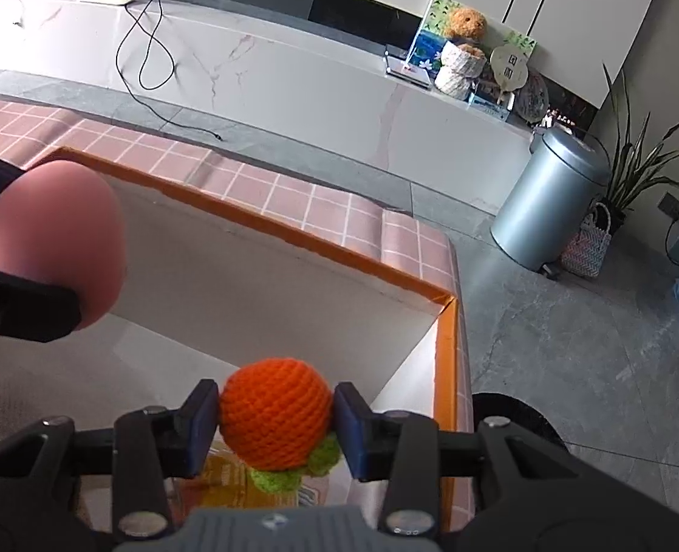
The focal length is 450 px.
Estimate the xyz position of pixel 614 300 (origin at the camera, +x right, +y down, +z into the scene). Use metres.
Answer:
(1.024, 0.084, 1.465)

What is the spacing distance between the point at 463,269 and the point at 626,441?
0.68 meters

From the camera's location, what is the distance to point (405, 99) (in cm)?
132.4

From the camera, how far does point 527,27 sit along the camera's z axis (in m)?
1.33

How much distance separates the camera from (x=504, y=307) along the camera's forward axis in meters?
1.20

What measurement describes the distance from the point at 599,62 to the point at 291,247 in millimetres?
1707

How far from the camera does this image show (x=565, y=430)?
943mm

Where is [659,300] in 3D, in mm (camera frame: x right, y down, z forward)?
(1415, 98, 1635)

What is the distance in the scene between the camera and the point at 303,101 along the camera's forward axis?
53.58 inches

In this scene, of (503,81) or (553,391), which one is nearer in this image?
(553,391)

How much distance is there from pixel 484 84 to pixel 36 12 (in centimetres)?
158.3

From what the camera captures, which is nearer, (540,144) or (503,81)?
(540,144)

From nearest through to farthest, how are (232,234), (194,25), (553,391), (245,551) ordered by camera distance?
(245,551) < (232,234) < (553,391) < (194,25)

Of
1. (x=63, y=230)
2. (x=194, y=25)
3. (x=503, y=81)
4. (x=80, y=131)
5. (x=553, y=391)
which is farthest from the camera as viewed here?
(x=503, y=81)

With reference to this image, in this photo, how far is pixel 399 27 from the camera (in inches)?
55.63

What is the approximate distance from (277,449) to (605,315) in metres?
1.56

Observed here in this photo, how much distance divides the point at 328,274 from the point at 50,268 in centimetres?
12.9

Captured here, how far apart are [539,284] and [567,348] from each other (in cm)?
24.9

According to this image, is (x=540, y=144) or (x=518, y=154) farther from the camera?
(x=518, y=154)

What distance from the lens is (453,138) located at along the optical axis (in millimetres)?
1389

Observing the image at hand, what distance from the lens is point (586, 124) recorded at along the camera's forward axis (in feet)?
4.97

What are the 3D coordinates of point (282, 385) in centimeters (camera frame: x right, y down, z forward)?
(-1.5, 3.0, 12.2)

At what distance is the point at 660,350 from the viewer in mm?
1359
